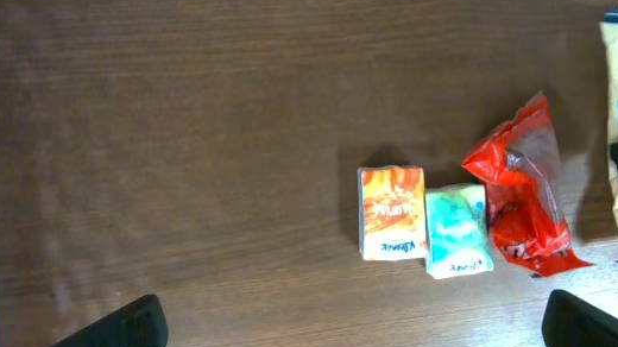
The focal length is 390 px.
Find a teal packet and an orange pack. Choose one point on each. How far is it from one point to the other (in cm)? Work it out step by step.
Teal packet: pixel (455, 202), depth ~ 31.7 cm
Orange pack: pixel (392, 184), depth ~ 31.0 cm
Gap in the image plane ~ 5.4 cm
Depth gap = 31.7 - 31.0 = 0.7 cm
Distance = sqrt(gap in the image plane**2 + depth gap**2) = sqrt(5.4**2 + 0.7**2) = 5.4 cm
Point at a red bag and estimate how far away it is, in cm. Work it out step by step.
Location: (514, 159)
Edges: (502, 124), (543, 275)
Apparent span = sqrt((543 - 502)**2 + (275 - 124)**2) = 156 px
True span ~ 12.7 cm
Depth = focal length * true span / apparent span = 390 * 12.7 / 156 = 31.8 cm
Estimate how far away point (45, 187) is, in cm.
31.3
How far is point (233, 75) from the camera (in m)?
0.324
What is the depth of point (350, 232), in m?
0.339
